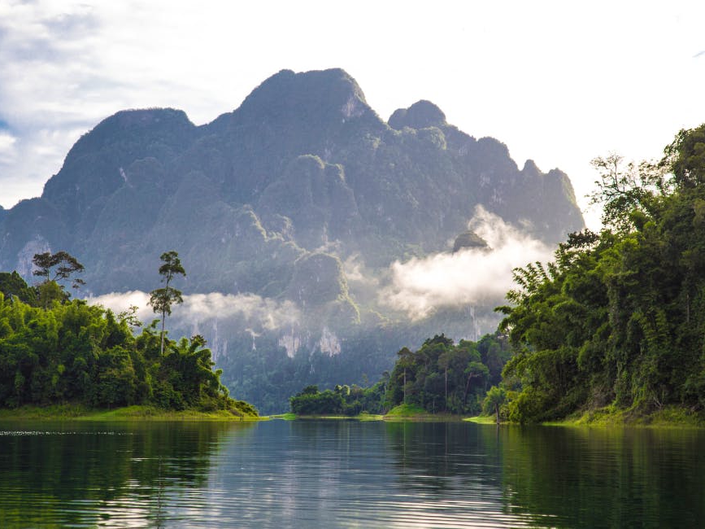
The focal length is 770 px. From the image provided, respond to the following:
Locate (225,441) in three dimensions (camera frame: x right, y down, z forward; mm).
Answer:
(-7135, 9944, 43337)

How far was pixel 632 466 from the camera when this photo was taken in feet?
80.0

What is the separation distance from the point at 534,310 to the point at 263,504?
67258mm

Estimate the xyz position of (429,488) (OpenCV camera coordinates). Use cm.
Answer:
(191, 556, 1921)

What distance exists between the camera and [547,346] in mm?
76515

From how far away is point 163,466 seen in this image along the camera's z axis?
80.7ft

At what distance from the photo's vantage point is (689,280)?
5765 cm

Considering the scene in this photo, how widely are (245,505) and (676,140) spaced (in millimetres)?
64489

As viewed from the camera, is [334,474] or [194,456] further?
[194,456]

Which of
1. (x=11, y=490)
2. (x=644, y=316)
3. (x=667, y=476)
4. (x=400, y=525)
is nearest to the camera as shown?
(x=400, y=525)

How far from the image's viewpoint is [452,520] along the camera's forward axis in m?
14.2

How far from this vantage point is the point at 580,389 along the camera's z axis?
234ft

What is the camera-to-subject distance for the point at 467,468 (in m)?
25.4

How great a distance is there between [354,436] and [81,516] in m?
43.4

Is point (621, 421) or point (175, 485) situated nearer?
point (175, 485)

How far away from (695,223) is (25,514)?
168ft

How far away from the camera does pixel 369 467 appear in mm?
26047

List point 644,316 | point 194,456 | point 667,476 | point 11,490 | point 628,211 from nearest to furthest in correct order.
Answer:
1. point 11,490
2. point 667,476
3. point 194,456
4. point 644,316
5. point 628,211

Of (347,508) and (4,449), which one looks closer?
(347,508)

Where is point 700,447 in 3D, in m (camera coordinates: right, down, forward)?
(14.88, 7.81, 33.36)

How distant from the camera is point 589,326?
6829 centimetres

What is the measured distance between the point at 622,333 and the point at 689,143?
16.5m

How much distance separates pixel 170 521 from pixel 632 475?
44.7ft
